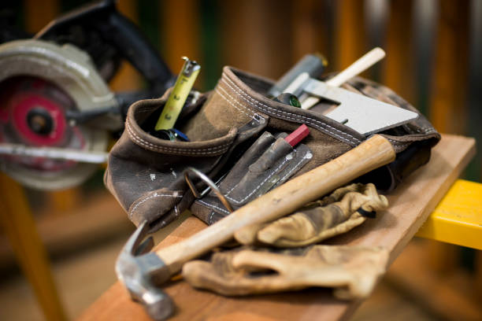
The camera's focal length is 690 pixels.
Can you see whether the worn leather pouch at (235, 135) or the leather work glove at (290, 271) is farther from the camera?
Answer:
the worn leather pouch
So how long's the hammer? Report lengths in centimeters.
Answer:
32.4 cm
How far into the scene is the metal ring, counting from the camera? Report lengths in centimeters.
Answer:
77.2 cm
